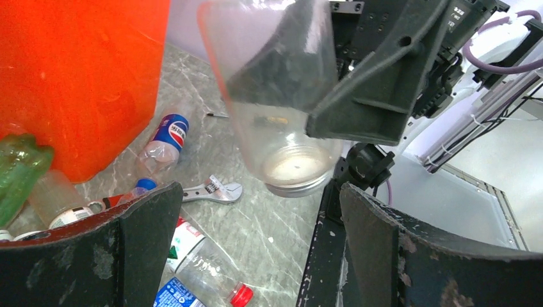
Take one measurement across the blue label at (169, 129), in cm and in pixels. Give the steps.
Actual size: about 4.9 cm
Endpoints: (159, 125), (185, 135)
Apparent size = sqrt((185 - 159)^2 + (135 - 125)^2) = 28 px
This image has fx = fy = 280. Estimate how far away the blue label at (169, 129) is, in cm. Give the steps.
Depth = focal length * actual size / apparent size = 280 * 4.9 / 28 = 49.0 cm
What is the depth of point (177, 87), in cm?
68.3
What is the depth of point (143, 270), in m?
0.10
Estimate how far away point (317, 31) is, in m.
0.14
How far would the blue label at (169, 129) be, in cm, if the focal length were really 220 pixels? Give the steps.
Depth = focal length * actual size / apparent size = 220 * 4.9 / 28 = 38.5 cm
